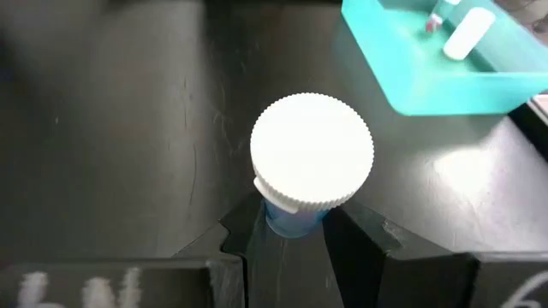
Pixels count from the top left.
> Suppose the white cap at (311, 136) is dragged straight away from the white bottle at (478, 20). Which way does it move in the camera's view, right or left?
left
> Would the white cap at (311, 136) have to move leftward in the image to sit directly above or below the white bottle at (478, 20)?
no
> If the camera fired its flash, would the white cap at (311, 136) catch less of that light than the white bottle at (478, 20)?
no
